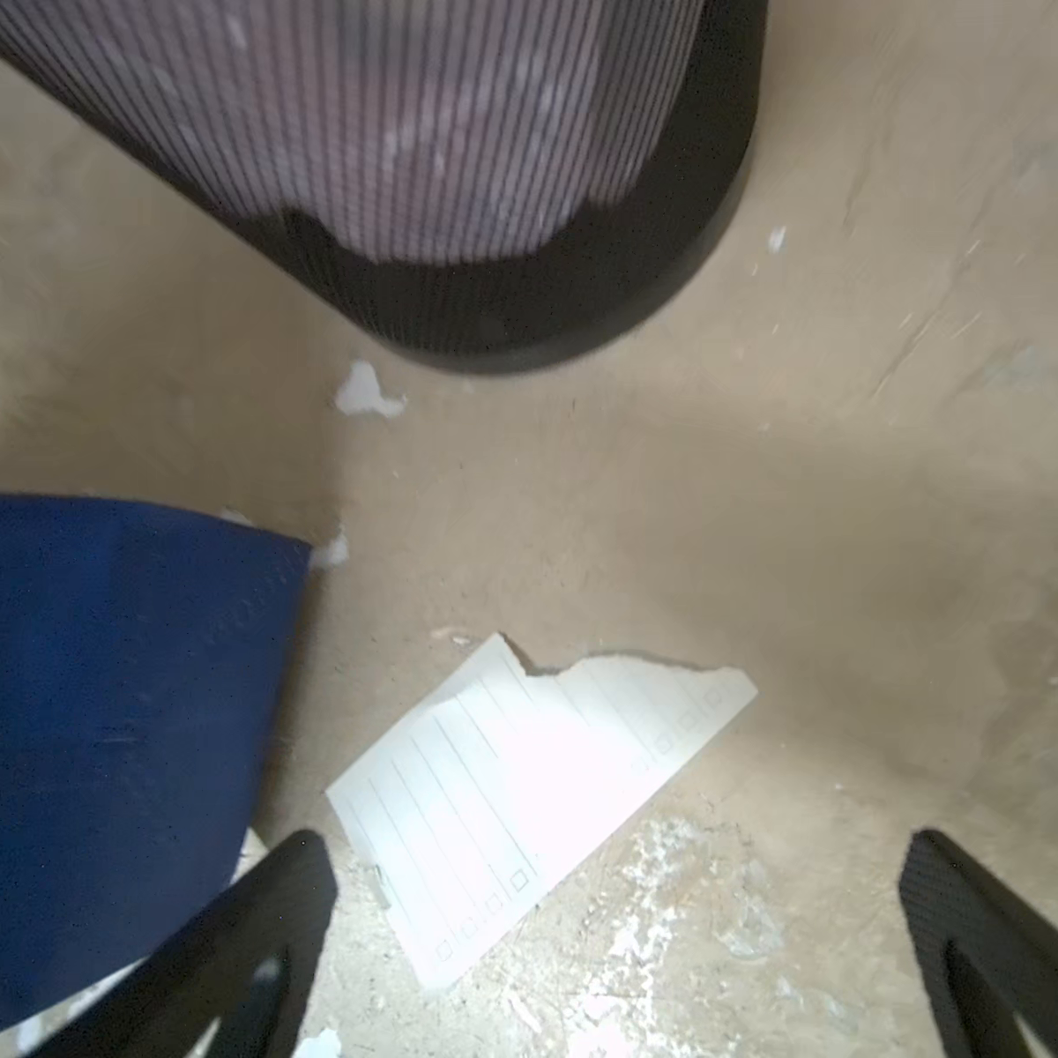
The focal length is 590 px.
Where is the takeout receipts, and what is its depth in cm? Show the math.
Pixel: (532, 797)
Opposite edges: (443, 682), (599, 846)
Span in pixels = √((599 − 443)² + (846 − 682)²) = 226 px
Physical span ≈ 7.0 cm
Distance from the camera = focal length × physical span ÷ span in pixels = 590 × 7.0 ÷ 226 = 18.3 cm
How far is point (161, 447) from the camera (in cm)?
24.7
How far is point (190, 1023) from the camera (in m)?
0.066
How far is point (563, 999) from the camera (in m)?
0.175
